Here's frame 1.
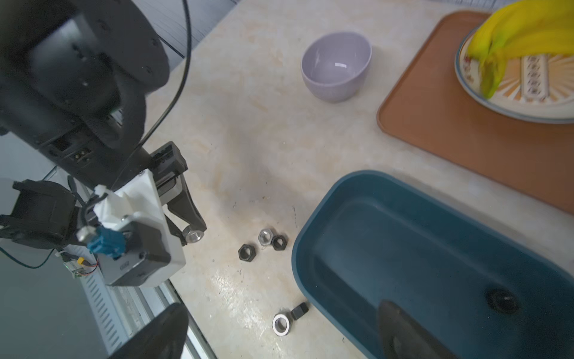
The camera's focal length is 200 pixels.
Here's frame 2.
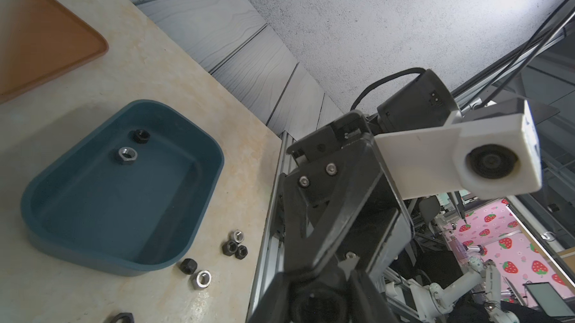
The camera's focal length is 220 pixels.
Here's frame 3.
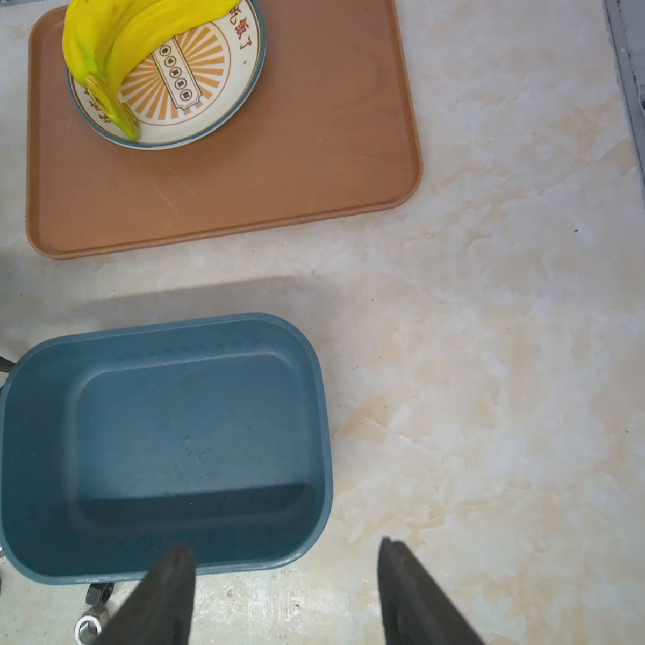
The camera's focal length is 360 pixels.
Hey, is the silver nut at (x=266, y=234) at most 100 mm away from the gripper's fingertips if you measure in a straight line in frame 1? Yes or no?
no
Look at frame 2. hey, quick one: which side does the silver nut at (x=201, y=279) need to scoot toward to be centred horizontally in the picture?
right
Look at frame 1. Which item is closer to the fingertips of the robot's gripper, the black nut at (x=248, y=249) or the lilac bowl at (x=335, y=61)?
the black nut
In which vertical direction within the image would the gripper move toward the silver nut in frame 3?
down
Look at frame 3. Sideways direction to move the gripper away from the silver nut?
right
